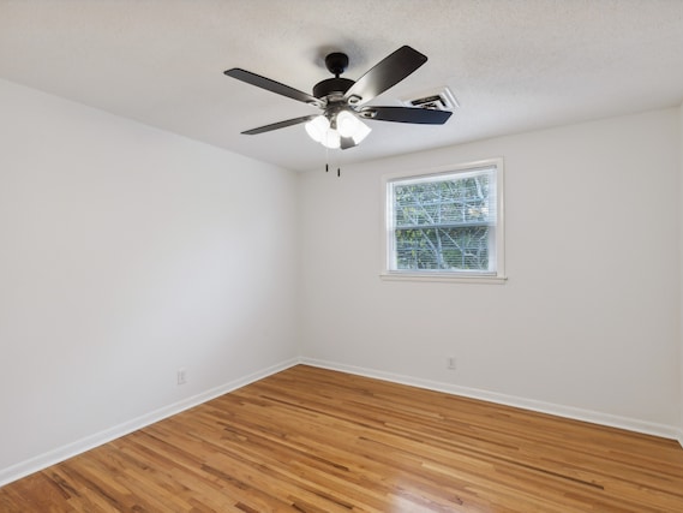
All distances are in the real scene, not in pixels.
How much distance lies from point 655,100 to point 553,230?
1085mm

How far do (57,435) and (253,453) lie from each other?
1.29m

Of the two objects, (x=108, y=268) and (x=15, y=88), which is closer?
(x=15, y=88)

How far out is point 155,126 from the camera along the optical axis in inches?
119

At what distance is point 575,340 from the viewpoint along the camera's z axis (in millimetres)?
3082

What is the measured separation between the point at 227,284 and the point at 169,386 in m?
1.05

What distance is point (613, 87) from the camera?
2.39 m

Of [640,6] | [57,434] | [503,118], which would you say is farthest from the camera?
[503,118]

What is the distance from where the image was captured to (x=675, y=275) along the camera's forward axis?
276 cm

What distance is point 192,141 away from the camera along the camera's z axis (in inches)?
132

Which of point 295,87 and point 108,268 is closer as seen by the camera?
point 295,87

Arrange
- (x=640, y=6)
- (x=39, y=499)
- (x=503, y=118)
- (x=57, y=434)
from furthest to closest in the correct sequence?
(x=503, y=118) > (x=57, y=434) > (x=39, y=499) > (x=640, y=6)

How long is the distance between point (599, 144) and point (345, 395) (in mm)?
3030

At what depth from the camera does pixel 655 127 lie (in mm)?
2789

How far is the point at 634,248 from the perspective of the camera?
287cm

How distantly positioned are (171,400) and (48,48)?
263 centimetres

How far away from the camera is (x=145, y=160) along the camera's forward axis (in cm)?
299

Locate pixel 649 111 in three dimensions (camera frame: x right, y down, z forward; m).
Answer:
(2.26, -1.07, 2.79)

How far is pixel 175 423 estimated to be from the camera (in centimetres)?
298

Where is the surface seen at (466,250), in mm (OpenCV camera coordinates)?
(1205, -58, 3646)

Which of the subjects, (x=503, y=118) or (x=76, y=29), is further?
(x=503, y=118)

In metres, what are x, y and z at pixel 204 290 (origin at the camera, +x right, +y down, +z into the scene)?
(-1.29, 0.32, 3.50)

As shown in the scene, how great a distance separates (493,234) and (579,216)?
676 mm
